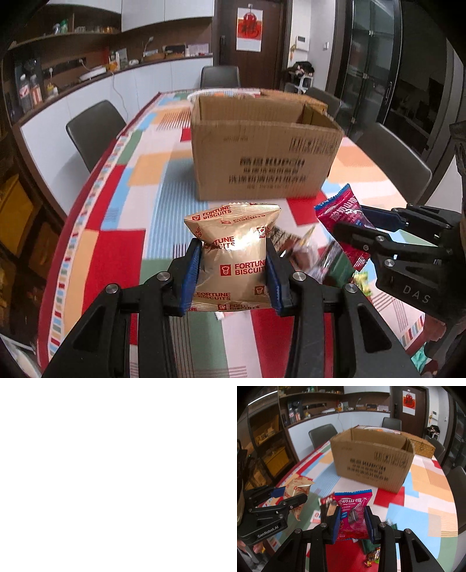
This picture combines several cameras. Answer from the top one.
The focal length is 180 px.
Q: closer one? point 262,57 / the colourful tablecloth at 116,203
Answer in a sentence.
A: For point 262,57 versus the colourful tablecloth at 116,203, closer to the camera is the colourful tablecloth at 116,203.
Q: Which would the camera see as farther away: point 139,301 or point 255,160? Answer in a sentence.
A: Looking at point 139,301 and point 255,160, the one further back is point 255,160.
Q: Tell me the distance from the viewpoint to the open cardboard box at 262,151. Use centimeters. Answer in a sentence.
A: The image puts the open cardboard box at 262,151 at a depth of 24.5 cm.
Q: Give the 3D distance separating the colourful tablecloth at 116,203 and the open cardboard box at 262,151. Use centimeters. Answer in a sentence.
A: The actual distance between the colourful tablecloth at 116,203 and the open cardboard box at 262,151 is close to 29.1 cm.
